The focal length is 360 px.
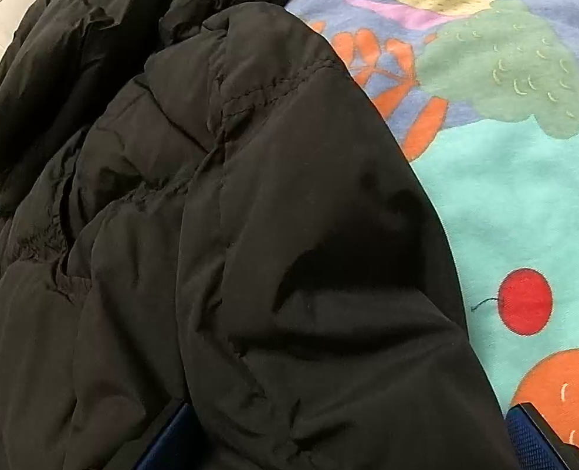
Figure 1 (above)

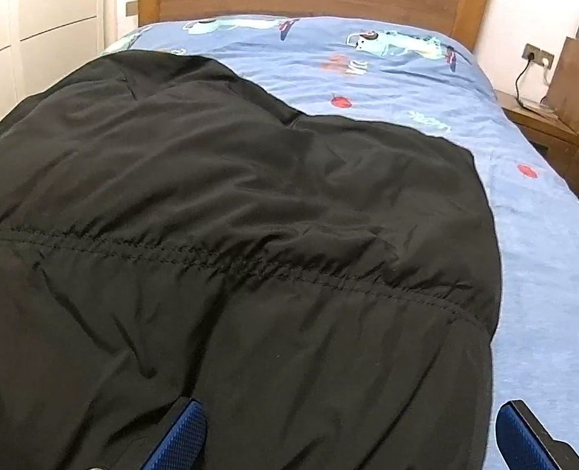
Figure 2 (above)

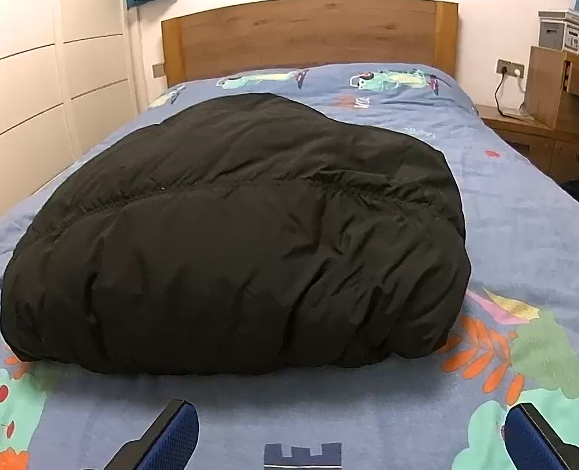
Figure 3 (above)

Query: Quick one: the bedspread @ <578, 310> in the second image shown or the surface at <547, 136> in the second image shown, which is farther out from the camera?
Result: The surface at <547, 136> in the second image shown.
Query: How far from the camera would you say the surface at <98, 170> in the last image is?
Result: About 36.7 cm.
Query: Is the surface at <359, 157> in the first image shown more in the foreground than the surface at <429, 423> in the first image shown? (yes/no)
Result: No
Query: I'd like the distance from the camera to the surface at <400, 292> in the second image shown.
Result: Maybe 14.9 cm.
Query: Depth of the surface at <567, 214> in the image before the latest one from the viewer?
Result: Approximately 42.0 cm.
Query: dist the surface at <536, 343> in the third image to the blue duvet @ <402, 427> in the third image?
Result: Estimated: 16.6 cm.
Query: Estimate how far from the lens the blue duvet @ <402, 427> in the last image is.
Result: 23.6 cm, roughly.
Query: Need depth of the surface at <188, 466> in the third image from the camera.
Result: Maybe 23.6 cm.
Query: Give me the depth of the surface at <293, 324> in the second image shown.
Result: Looks like 13.7 cm.
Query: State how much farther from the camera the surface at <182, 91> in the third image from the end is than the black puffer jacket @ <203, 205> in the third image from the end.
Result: Roughly 3.4 cm.
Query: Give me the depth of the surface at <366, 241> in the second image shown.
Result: Maybe 15.7 cm.
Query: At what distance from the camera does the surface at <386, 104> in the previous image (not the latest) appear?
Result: Looks like 68.6 cm.
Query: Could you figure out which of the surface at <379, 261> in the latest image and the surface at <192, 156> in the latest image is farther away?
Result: The surface at <192, 156> in the latest image is farther.
